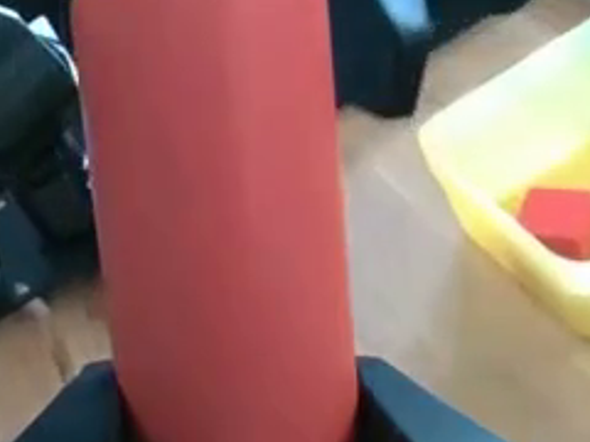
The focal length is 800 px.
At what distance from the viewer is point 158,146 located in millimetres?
86

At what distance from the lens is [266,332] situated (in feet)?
0.29

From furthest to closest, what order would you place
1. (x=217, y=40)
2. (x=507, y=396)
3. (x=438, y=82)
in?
(x=438, y=82) → (x=507, y=396) → (x=217, y=40)

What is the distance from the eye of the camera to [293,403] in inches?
3.54

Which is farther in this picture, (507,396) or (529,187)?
(529,187)

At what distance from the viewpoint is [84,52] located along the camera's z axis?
0.09 meters

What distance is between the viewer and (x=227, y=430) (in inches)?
3.47

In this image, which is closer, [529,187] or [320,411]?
[320,411]

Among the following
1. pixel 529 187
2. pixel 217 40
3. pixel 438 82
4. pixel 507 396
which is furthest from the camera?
pixel 438 82

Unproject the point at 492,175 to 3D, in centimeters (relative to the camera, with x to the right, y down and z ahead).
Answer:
(10.3, -2.3, 45.2)

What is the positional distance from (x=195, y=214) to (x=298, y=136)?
0.047 feet

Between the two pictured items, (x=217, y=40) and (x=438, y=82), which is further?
(x=438, y=82)

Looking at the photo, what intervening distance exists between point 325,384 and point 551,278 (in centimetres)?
28.2

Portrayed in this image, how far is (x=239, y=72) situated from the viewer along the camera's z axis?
86mm

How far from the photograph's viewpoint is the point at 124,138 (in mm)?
88

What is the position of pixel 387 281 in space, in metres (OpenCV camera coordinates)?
(0.049, 0.034, 0.454)

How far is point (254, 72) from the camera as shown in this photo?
8.7 centimetres

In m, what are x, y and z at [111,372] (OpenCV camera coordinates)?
(-0.023, 0.019, 0.099)

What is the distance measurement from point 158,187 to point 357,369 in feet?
0.12

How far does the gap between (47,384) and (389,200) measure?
0.784 feet

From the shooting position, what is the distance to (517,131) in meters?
0.45
